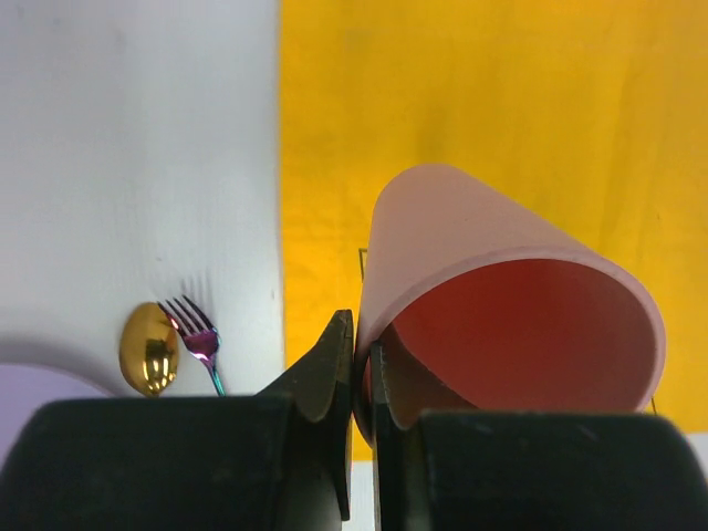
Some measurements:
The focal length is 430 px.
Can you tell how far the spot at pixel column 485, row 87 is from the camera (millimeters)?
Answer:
Looks like 314 mm.
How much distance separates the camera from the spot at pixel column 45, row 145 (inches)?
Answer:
11.2 in.
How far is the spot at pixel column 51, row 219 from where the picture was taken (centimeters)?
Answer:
Somewhere near 29.9 cm.
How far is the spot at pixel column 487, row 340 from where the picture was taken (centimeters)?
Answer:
That's 17.9 cm.
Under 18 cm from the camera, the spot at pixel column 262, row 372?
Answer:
no
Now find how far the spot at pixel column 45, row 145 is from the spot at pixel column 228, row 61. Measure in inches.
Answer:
The distance is about 5.3 in.
